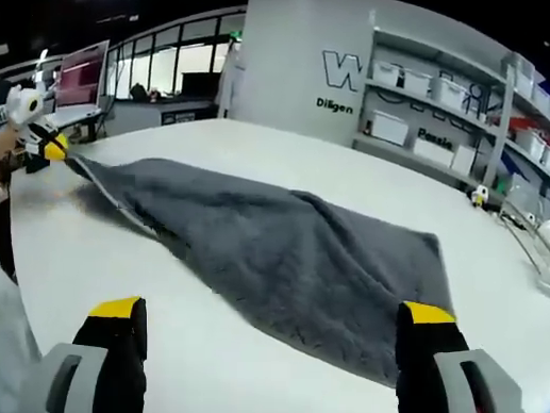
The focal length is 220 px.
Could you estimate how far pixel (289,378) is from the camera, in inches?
6.0 inches

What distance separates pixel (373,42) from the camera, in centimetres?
182.2 centimetres

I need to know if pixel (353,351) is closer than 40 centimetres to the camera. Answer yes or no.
Yes

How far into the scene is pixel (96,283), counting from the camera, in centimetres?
18.8 centimetres

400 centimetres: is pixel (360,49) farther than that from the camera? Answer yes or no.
No

